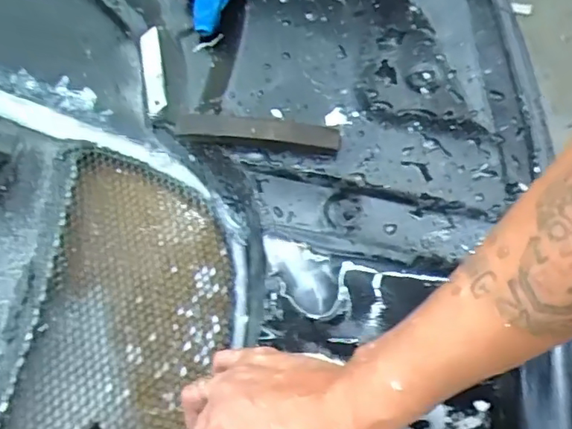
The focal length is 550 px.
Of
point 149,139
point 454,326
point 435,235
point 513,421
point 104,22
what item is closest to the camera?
point 454,326

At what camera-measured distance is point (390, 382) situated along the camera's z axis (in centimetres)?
28.8

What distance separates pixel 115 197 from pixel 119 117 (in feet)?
0.314

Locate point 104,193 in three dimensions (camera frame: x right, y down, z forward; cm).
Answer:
(-16.0, -1.9, 48.8)

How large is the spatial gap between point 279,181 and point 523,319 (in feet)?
0.815

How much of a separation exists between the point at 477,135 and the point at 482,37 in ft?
0.332

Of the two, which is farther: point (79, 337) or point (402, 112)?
point (402, 112)

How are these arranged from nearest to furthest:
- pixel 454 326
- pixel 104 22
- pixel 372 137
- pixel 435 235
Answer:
pixel 454 326 < pixel 435 235 < pixel 372 137 < pixel 104 22

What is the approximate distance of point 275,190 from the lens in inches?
17.80

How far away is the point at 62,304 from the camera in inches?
17.30

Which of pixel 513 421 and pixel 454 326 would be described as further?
pixel 513 421

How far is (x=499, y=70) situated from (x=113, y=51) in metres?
0.381

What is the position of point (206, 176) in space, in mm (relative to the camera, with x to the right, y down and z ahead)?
(-72, -35, 503)

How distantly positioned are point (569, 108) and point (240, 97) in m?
1.319

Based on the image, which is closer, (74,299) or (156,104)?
(74,299)

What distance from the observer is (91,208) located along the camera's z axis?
48.0 centimetres

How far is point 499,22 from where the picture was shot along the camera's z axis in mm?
506

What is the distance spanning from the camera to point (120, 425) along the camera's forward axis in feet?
1.320

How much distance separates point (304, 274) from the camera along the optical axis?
1.398 feet

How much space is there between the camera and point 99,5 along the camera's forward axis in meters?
0.587

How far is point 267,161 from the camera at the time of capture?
0.467 metres

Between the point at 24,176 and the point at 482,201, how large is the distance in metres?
0.399

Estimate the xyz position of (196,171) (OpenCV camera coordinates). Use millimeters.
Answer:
(-82, -39, 509)
